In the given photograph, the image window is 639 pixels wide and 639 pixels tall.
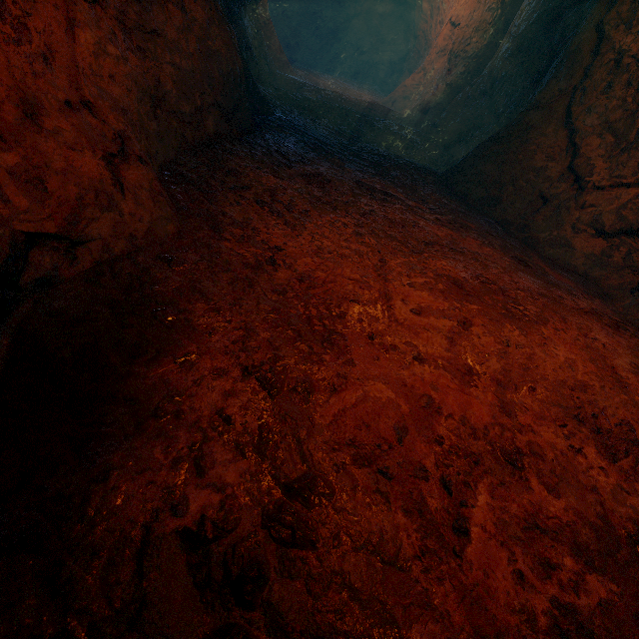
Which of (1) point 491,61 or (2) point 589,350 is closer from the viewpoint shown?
(2) point 589,350

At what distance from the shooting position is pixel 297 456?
1337mm

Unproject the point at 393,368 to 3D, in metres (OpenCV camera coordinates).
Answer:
(0.43, 0.29, 1.87)

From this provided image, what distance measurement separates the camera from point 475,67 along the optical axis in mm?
7617

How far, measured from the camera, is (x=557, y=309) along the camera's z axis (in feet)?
9.18

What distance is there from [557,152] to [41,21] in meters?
5.44

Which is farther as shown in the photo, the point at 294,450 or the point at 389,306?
the point at 389,306

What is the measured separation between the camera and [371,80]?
48.2 feet

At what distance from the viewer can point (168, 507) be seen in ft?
3.59

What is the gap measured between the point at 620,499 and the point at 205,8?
5.04 meters

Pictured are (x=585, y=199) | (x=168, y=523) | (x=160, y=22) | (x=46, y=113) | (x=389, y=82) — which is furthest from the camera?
(x=389, y=82)

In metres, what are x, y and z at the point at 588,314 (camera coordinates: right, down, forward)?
(2.47, -0.05, 2.93)

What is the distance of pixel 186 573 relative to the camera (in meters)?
0.99

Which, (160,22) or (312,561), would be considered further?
(160,22)

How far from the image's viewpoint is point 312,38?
13.5 meters

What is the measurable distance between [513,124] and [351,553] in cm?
611

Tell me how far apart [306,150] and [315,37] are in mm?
13100

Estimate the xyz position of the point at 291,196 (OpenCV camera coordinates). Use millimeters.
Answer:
(-282, -1221, 3164)

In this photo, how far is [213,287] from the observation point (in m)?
1.90

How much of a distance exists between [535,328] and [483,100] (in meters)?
6.65

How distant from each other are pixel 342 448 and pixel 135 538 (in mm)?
811

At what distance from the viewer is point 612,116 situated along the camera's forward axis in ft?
13.0

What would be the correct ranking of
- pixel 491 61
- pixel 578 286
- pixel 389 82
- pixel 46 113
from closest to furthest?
1. pixel 46 113
2. pixel 578 286
3. pixel 491 61
4. pixel 389 82
